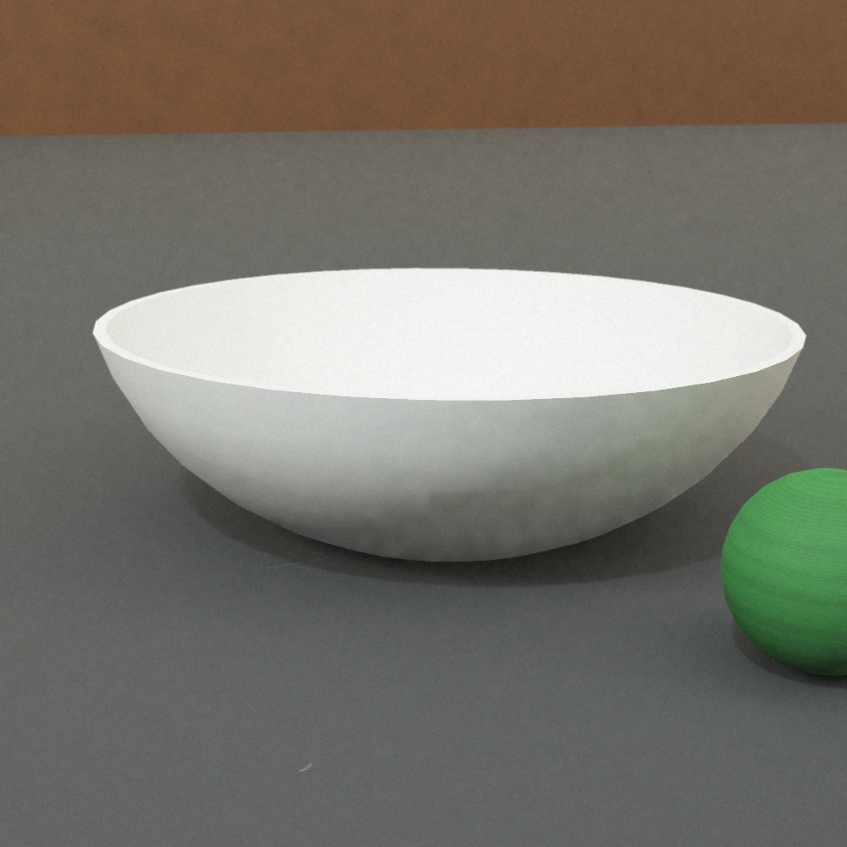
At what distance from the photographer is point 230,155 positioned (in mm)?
2007

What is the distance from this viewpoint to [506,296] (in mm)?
424

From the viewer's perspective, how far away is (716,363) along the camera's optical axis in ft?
1.209

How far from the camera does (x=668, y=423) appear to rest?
0.270 metres

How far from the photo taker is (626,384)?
394mm

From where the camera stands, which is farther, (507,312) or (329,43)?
(329,43)

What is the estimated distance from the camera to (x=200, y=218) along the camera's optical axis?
3.593 feet

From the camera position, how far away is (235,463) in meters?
0.282

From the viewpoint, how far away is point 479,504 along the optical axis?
0.895 ft

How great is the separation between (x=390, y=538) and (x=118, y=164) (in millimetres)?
1583

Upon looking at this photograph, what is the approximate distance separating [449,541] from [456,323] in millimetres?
149

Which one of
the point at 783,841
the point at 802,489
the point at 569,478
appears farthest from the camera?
the point at 569,478

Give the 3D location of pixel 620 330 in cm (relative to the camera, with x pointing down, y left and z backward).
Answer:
(-2.9, -6.2, -40.4)

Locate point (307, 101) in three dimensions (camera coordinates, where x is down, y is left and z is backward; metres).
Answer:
(-0.744, 0.269, -2.951)

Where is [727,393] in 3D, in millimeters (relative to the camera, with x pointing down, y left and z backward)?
(-7, -66, -277)

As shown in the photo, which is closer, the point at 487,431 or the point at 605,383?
the point at 487,431

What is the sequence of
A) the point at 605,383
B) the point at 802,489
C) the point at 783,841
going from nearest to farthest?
1. the point at 783,841
2. the point at 802,489
3. the point at 605,383

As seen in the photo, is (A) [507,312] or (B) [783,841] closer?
(B) [783,841]

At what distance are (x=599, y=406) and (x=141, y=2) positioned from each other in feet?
8.744

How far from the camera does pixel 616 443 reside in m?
0.267

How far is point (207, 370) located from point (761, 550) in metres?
0.191

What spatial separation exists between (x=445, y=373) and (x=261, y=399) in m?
0.160

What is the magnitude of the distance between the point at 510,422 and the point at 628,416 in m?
0.026
